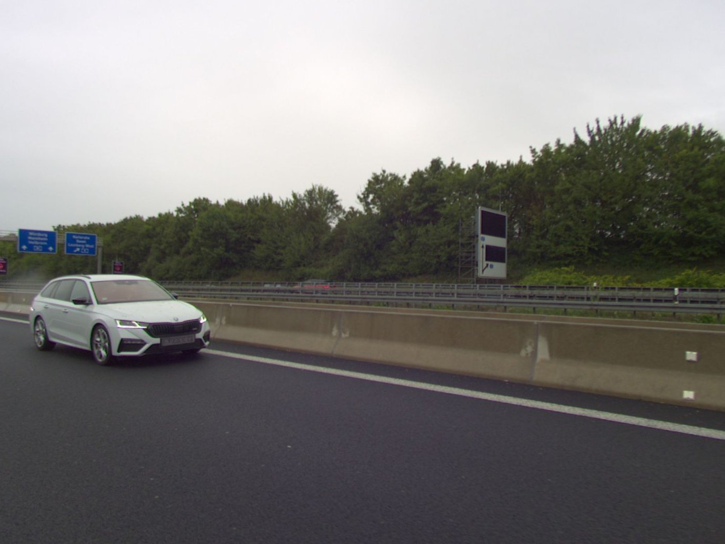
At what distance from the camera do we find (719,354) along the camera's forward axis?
574cm

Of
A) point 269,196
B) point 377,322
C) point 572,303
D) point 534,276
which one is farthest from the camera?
point 269,196

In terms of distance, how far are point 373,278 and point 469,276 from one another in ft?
34.3

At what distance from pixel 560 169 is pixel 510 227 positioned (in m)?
6.52

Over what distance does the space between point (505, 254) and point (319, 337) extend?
3911 centimetres

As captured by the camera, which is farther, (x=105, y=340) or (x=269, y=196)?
(x=269, y=196)

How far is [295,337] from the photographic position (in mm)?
9720

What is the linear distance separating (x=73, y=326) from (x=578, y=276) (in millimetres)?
41319

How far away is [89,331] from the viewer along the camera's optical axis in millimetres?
8915

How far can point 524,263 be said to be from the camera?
47849 millimetres

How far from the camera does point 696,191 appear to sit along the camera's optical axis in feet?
131

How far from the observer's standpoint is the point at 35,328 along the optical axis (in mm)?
10082

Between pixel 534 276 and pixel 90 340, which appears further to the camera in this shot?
pixel 534 276

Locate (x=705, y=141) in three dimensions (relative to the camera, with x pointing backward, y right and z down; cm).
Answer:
(-4057, 2619, -973)

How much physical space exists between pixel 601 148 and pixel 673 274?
11029mm

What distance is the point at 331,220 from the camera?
224ft

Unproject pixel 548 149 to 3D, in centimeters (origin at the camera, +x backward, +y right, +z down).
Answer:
(-4701, 1663, -1062)

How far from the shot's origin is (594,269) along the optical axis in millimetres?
43441

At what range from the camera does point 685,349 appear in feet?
19.4

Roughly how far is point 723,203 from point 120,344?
4183 centimetres

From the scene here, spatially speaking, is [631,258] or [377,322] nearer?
[377,322]

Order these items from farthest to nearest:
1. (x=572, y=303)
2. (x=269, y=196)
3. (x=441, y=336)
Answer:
(x=269, y=196)
(x=572, y=303)
(x=441, y=336)

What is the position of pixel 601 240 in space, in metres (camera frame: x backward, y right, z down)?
(-43.14, 19.50, -2.49)
